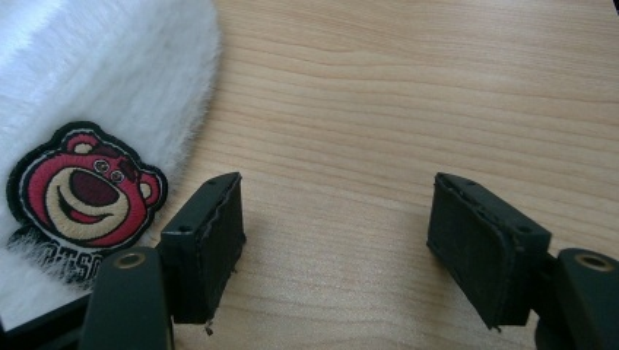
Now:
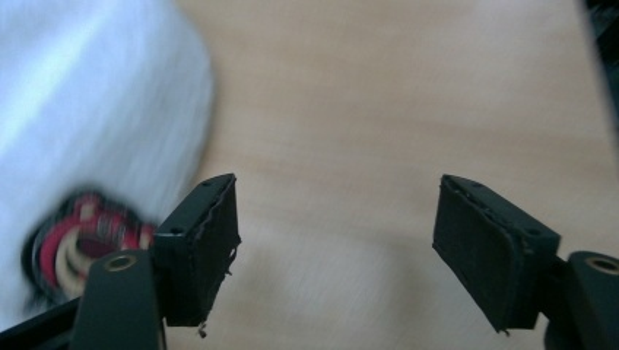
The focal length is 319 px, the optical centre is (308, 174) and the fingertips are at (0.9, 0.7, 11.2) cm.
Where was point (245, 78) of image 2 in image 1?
[253, 36]
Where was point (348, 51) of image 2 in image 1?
[359, 14]
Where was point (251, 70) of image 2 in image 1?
[259, 29]
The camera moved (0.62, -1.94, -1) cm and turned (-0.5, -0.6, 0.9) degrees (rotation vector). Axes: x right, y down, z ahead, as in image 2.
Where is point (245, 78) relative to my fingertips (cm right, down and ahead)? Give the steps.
In image 1: (253, 36)
Lens distortion: small
Without the rotation = (253, 36) rotated by (0.5, 0.6, -0.9) degrees = (254, 34)
Parallax in y = 34 - 78 = -44 px
Pixels from centre = 34 - 174 = -140 px
Depth = (focal length × move down - pixels from centre × move ahead) / parallax = (319 × (-1.94) - (-140) × (-1)) / (-44) = (-618.86 - 140) / (-44) = -758.86 / (-44) = 17.2 cm
Right of the camera = (x - centre x) × depth / focal length = (245 - 308) × 17.2 / 319 = -3.4 cm
Down from the camera = (y - centre y) × depth / focal length = (78 - 174) × 17.2 / 319 = -5.2 cm
From the fingertips = (right, down, depth) - fingertips = (-3.4, -5.2, 17.2) - (0.9, 0.7, 11.2) = (-4.3, -5.9, 6.0) cm
Between the fingers? no
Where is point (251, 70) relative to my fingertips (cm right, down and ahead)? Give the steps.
In image 1: (259, 29)
Lens distortion: small
Without the rotation = (259, 29) rotated by (0.5, 0.6, -0.9) degrees = (260, 27)
Parallax in y = 27 - 70 = -43 px
Pixels from centre = 27 - 174 = -147 px
Depth = (focal length × move down - pixels from centre × move ahead) / parallax = (319 × (-1.94) - (-147) × (-1)) / (-43) = (-618.86 - 147) / (-43) = -765.86 / (-43) = 17.8 cm
Right of the camera = (x - centre x) × depth / focal length = (251 - 308) × 17.8 / 319 = -3.2 cm
Down from the camera = (y - centre y) × depth / focal length = (70 - 174) × 17.8 / 319 = -5.8 cm
From the fingertips = (right, down, depth) - fingertips = (-3.2, -5.8, 17.8) - (0.9, 0.7, 11.2) = (-4.1, -6.5, 6.6) cm
Between the fingers? no
